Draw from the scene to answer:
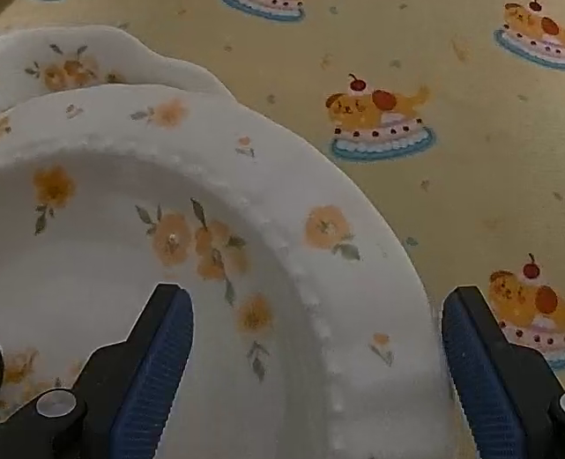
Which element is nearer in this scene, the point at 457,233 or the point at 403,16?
the point at 457,233

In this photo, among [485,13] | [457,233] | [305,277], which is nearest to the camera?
[305,277]

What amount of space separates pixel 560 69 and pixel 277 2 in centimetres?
12.1

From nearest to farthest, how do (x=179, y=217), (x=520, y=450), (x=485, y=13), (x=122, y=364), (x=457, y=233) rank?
(x=520, y=450), (x=122, y=364), (x=179, y=217), (x=457, y=233), (x=485, y=13)

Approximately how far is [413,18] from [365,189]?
0.078 metres

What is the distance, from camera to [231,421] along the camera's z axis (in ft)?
0.453

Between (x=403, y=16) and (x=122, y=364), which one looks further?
(x=403, y=16)

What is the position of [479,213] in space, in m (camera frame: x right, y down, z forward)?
(0.067, -0.004, 0.176)

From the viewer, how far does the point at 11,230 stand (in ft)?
0.511

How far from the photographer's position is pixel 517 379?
0.084 meters

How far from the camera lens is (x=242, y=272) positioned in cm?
13.8

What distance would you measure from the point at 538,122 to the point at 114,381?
0.559 ft

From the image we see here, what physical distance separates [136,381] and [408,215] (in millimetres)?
116

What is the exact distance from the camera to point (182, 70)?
0.556 ft

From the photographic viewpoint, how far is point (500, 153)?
18.2cm

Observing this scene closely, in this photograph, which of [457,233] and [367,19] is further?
[367,19]

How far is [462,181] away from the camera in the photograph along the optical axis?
18.0 centimetres

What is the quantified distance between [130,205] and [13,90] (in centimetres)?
7.9

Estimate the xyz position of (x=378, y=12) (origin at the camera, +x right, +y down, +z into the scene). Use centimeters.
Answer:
(3.9, -8.8, 20.6)

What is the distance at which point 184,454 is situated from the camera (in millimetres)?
140

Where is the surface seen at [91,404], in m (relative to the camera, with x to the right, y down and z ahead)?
(-0.031, 0.029, 0.082)

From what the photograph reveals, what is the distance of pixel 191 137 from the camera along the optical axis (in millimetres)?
144

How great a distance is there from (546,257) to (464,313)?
8.4 cm
